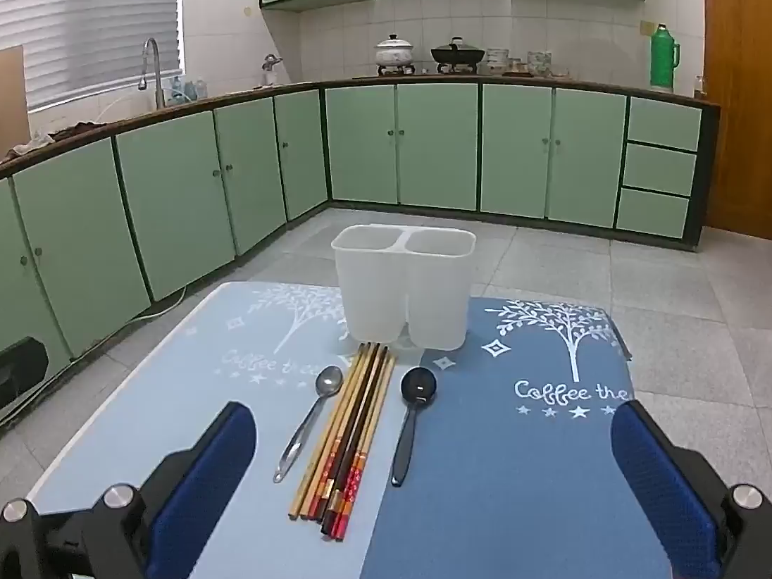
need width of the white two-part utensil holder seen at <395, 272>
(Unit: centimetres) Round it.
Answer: I'd estimate 14 cm.
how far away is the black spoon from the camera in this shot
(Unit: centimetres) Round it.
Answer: Close to 42 cm.
